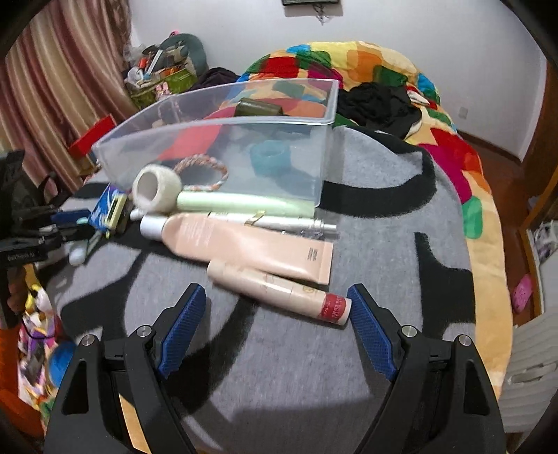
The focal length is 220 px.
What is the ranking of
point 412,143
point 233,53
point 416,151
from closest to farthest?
point 416,151 → point 412,143 → point 233,53

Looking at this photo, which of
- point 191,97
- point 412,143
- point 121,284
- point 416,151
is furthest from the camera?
point 412,143

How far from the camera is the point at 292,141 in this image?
0.418 ft

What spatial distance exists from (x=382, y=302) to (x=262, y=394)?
0.279ft

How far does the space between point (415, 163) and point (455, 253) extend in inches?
4.31

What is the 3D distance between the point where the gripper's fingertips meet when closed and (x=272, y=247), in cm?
2.7

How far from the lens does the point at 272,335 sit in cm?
10.8

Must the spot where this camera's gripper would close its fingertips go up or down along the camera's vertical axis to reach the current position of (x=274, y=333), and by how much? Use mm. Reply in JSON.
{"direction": "down", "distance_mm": 19}

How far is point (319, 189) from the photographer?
154 millimetres

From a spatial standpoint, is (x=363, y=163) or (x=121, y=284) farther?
(x=363, y=163)

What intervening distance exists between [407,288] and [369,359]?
0.171 feet

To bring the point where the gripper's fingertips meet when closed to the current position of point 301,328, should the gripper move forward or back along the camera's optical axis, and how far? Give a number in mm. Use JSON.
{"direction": "back", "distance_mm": 19}

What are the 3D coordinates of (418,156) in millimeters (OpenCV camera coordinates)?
(157, -82, 187)

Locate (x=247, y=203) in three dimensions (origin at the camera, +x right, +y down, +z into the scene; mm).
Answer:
(-20, -21, 156)

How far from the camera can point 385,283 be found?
0.394ft

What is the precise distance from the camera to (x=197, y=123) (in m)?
0.13

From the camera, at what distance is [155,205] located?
0.472 ft

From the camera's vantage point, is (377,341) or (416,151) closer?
(377,341)

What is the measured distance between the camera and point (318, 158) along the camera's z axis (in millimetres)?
133

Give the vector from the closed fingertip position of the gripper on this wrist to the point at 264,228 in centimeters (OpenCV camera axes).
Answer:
(-0.8, -3.9, 2.0)

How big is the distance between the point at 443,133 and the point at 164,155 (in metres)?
0.65

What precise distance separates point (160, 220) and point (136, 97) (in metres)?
2.03

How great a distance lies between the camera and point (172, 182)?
0.501 ft

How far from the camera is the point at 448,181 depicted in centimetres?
16.5

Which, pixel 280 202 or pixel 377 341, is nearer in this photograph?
pixel 377 341

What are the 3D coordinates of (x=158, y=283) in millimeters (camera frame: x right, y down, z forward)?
(-82, 36, 134)

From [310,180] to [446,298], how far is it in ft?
0.42
